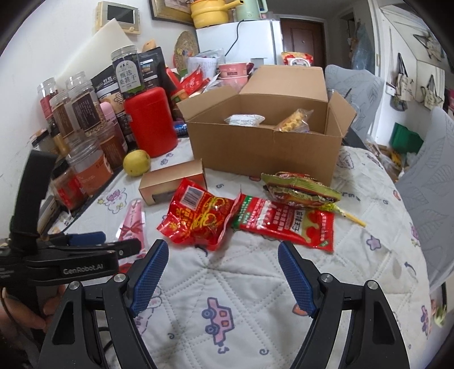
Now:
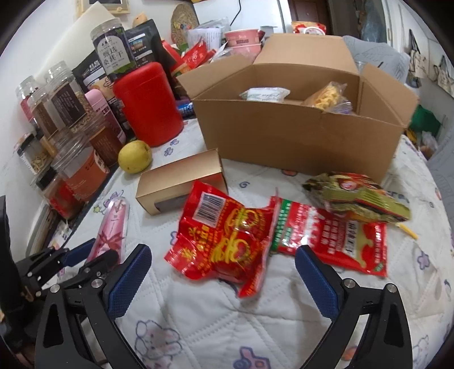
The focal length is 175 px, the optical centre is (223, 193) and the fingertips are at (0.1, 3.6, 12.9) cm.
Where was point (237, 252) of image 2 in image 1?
[208, 220]
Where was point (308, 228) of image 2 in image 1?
[263, 213]
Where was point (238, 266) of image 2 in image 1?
[207, 228]
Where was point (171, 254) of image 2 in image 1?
[162, 226]
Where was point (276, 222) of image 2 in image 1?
[239, 208]
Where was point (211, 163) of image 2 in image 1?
[196, 168]
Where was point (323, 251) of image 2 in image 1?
[273, 229]
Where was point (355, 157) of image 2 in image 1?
[303, 163]
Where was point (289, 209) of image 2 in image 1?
[250, 201]
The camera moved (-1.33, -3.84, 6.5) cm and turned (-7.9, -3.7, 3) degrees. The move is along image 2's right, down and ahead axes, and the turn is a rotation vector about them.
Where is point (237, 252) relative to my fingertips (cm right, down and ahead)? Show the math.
Same point in image 1: (208, 220)
Lens distortion: small
With the camera's turn undone = (208, 220) rotated by (7.9, 3.7, -3) degrees = (220, 196)
Disparity in y = 196 - 252 = -56 px
Pixels from centre = 196 - 193 = 3 px
Depth = (focal length * move down - pixels from centre * move ahead) / disparity = (175 * (-3.84) - 3 * 6.5) / (-56) = (-672 - 19.5) / (-56) = -691.5 / (-56) = 12.3 cm
Right of the camera: about 1.1 cm
Down from the camera: about 4.3 cm
From the fingertips = (right, down, depth) - fingertips = (1.1, 4.3, 12.3) - (0.1, 3.6, 12.9) = (1.0, 0.7, -0.6) cm
Is that point where the fingertips would close? yes
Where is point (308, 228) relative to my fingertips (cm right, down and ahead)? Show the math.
Same point in image 1: (263, 213)
Lens distortion: large, but it mostly cancels out here
With the camera's turn undone = (263, 213) rotated by (7.9, 3.7, -3) degrees = (275, 186)
Disparity in y = 186 - 228 = -42 px
Pixels from centre = 186 - 193 = -7 px
Depth = (focal length * move down - pixels from centre * move ahead) / disparity = (175 * (-3.84) - (-7) * 6.5) / (-42) = (-672 - (-45.5)) / (-42) = -626.5 / (-42) = 14.9 cm
Right of the camera: about 8.0 cm
Down from the camera: about 3.2 cm
From the fingertips = (right, down, depth) - fingertips = (8.0, 3.2, 14.9) - (0.1, 3.6, 12.9) = (7.9, -0.4, 2.0) cm
Is that point where the fingertips would close? no
